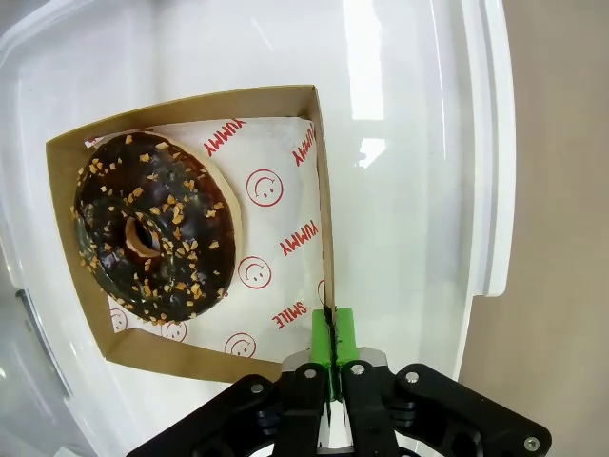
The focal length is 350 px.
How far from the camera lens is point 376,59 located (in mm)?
133

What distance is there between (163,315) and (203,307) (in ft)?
0.074

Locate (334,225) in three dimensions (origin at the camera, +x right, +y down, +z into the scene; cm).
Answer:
(1.4, -0.3, 15.8)

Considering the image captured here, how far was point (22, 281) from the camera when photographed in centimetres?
19.7

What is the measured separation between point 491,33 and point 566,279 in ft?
0.471

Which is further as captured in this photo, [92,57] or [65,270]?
[65,270]

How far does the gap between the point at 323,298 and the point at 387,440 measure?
0.332 feet

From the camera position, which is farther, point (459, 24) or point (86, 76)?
point (86, 76)

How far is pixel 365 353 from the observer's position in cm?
11.7

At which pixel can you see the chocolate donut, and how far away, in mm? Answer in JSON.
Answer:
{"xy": [156, 228], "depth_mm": 136}

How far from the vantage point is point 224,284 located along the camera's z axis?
0.483 feet

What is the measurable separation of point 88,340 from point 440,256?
242 millimetres

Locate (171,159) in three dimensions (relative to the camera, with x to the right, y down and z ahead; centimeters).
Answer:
(-5.4, -3.0, 13.4)

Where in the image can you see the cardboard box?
(324, 204)

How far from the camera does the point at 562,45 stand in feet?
0.409

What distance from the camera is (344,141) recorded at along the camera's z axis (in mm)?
146

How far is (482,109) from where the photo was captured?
13.4cm

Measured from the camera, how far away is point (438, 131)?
13.7 cm

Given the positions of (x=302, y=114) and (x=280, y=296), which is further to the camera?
(x=280, y=296)
